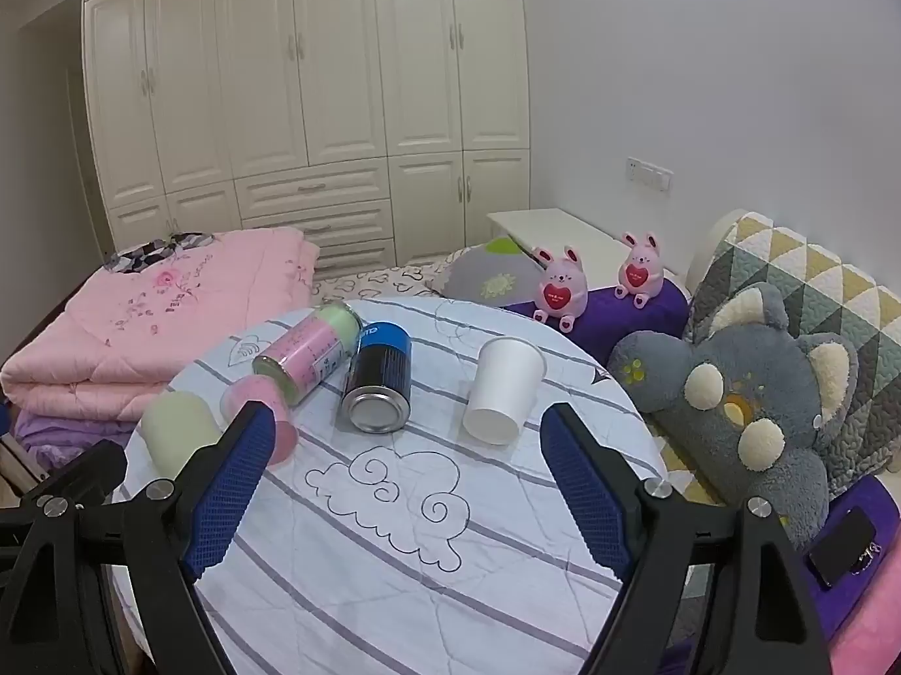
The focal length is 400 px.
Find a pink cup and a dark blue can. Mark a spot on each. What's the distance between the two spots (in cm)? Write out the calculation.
Pink cup: at (255, 386), depth ≈ 36.1 cm
Dark blue can: at (374, 404), depth ≈ 36.0 cm
Offset in the image plane ≈ 11.6 cm
Depth offset = 36.1 - 36.0 = 0.1 cm
Distance = √(offset in the image plane² + depth offset²) = √(11.6² + 0.1²) = 11.6 cm
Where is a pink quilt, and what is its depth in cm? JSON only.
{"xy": [127, 333], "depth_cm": 87.4}
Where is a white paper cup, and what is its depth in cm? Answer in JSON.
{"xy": [512, 366], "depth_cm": 36.1}
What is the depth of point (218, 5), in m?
1.421
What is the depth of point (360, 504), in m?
0.306
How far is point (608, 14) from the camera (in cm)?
111.4
